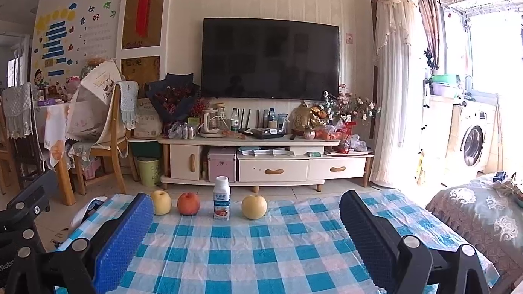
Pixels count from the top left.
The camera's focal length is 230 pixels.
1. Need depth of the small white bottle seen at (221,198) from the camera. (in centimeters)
The camera sees the small white bottle seen at (221,198) at a depth of 68.1 cm.
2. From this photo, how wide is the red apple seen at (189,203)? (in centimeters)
The red apple seen at (189,203) measures 7.7 cm across.
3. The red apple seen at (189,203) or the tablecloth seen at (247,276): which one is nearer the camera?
Between the red apple seen at (189,203) and the tablecloth seen at (247,276), the one closer to the camera is the tablecloth.
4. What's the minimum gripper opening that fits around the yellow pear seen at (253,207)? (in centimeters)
For the yellow pear seen at (253,207), the width is 7.9 cm.
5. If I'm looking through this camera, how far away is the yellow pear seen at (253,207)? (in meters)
Seen from the camera, the yellow pear seen at (253,207) lies at a depth of 0.687 m.
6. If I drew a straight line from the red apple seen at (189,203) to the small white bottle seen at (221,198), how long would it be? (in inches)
As the crow flies, the red apple seen at (189,203) to the small white bottle seen at (221,198) is 4.5 in.
